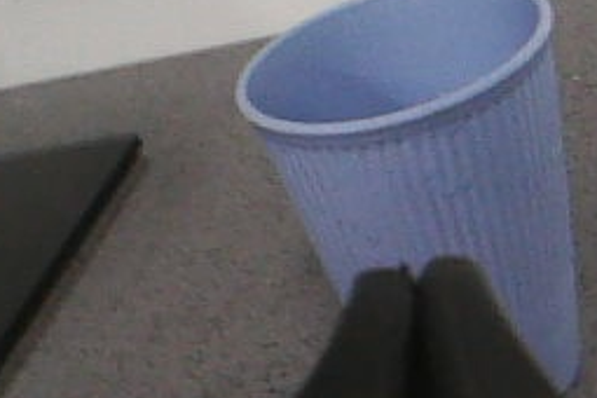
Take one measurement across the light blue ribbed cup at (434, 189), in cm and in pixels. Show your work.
Actual size ~ 6.7 cm
Edge pixels: (296, 202), (564, 177)
Apparent size = sqrt((564 - 296)**2 + (202 - 177)**2) = 269 px
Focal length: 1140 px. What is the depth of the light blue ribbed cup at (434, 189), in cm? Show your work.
Depth = focal length * actual size / apparent size = 1140 * 6.7 / 269 = 28.4 cm
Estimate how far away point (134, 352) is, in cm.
38.5
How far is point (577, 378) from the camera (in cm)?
31.9
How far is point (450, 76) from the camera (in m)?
0.327
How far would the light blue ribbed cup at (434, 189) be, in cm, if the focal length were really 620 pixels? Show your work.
Depth = focal length * actual size / apparent size = 620 * 6.7 / 269 = 15.4 cm
